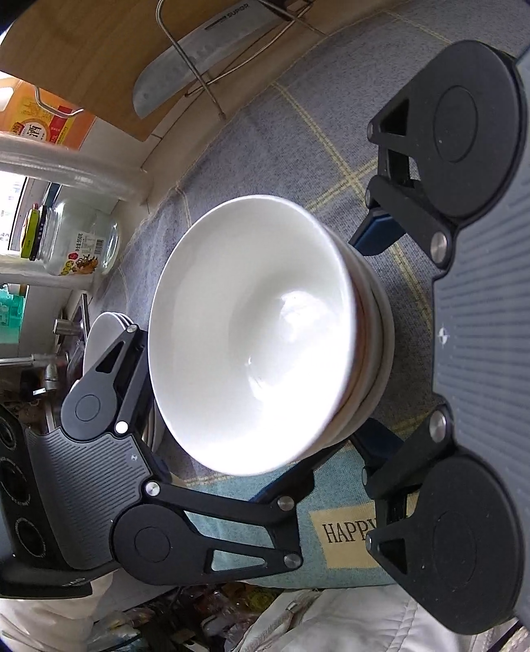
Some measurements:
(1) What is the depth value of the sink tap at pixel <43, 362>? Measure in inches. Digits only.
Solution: 20.2
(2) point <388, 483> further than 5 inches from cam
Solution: no
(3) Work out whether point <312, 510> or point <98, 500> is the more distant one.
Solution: point <312, 510>
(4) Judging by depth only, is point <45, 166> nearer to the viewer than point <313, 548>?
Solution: no
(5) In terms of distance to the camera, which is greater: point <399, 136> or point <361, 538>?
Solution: point <361, 538>
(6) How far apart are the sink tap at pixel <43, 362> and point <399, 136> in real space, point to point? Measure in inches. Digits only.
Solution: 28.1
